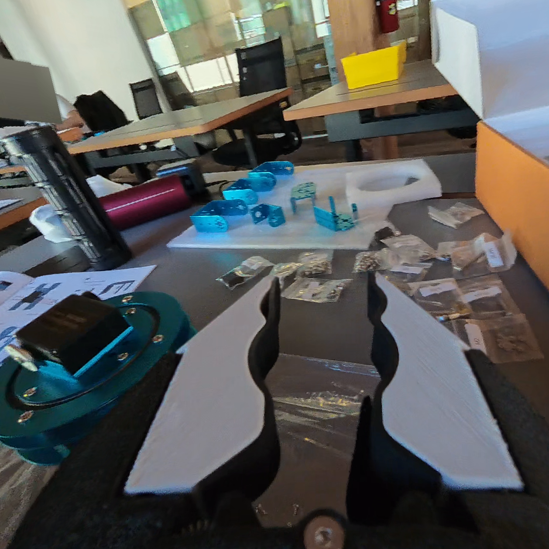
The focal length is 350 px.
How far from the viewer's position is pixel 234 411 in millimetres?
75

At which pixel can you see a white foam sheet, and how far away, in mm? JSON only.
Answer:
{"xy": [281, 236], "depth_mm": 472}

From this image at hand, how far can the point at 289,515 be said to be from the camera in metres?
0.175

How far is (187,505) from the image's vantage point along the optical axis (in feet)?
0.195

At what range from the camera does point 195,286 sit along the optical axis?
0.430 metres

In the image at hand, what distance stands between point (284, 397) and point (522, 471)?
20.1 cm

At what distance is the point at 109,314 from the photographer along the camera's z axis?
224 millimetres

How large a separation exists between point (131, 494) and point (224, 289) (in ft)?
1.127

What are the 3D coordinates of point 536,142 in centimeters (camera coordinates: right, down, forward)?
(26.2, -13.0, 32.9)

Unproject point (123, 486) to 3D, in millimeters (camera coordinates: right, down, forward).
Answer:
(-26, 38, 63)

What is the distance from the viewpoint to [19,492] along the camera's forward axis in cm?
25.1

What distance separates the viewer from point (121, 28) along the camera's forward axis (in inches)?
204.55

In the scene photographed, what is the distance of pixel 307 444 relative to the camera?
0.207m

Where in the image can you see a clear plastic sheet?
(317, 397)
